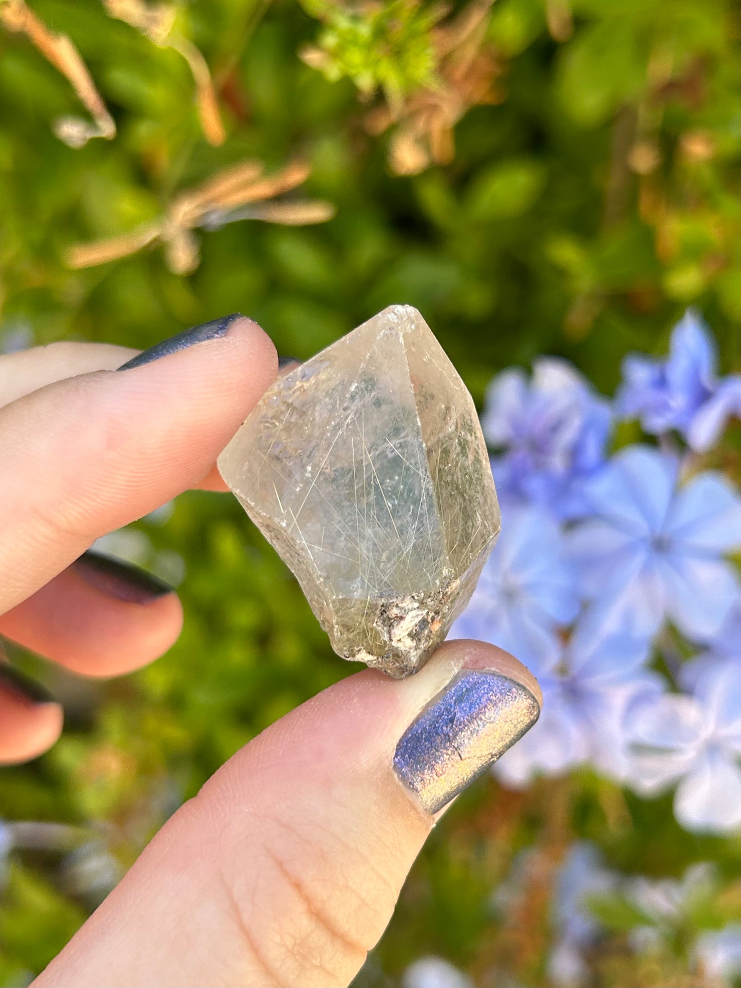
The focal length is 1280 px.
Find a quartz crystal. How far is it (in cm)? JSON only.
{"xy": [373, 489], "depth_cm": 12.4}
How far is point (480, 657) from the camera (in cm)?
12.9
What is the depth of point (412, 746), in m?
0.127
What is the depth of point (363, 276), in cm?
18.2
